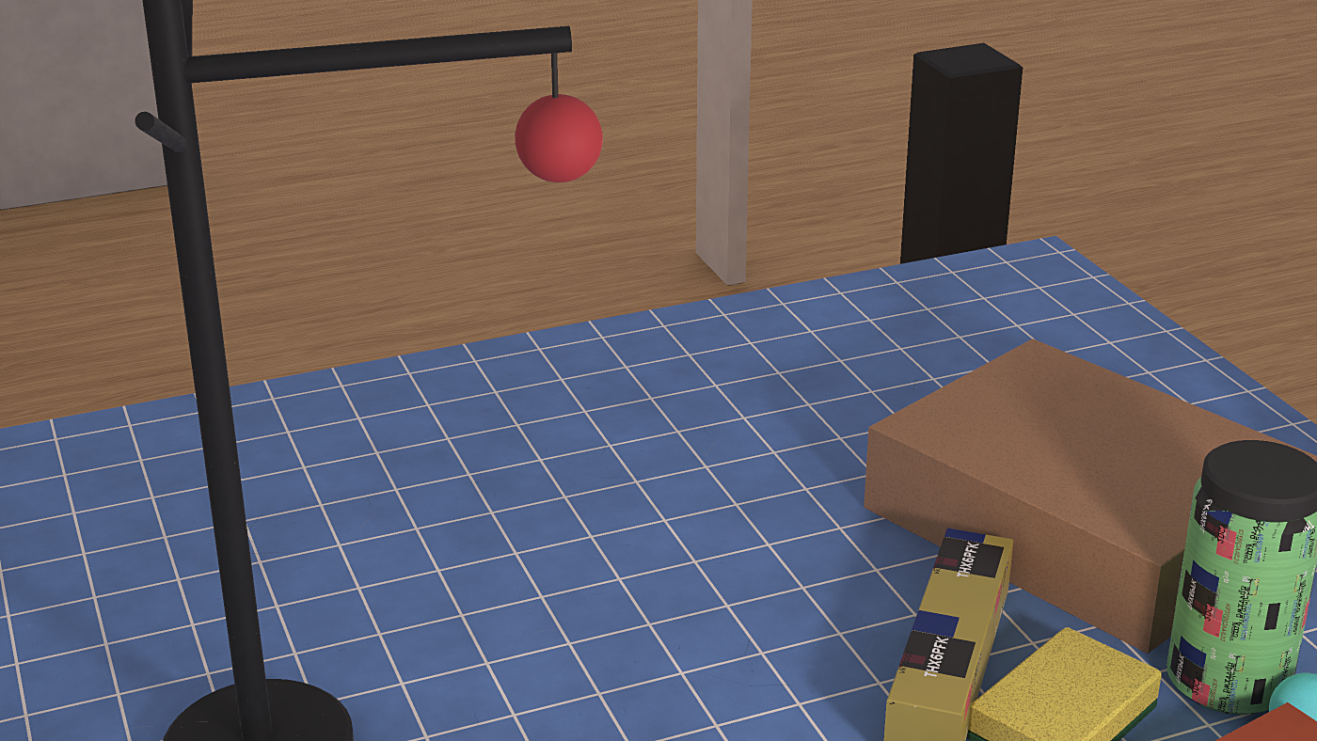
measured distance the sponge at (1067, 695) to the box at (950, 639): 7.2 centimetres
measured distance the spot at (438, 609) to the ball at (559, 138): 40.2 centimetres
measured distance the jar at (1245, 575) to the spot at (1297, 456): 7.6 centimetres
